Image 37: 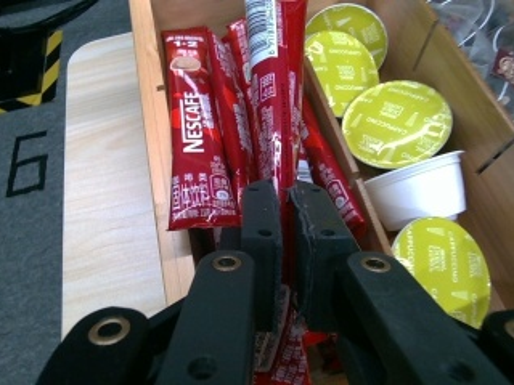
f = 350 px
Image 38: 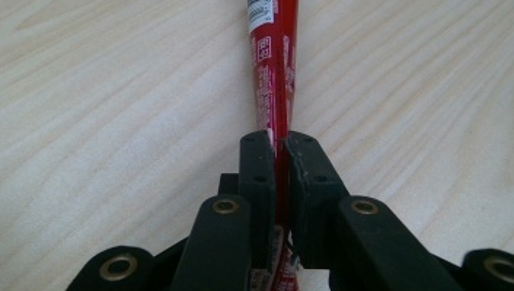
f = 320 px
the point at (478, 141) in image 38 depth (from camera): 0.141 metres
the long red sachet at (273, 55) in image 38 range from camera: 0.105 metres
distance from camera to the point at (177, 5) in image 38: 0.152 metres
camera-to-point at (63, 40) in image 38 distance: 0.141 metres
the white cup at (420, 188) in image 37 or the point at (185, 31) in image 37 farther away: the point at (185, 31) in image 37
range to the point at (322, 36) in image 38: 0.153 metres
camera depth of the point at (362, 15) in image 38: 0.159 metres
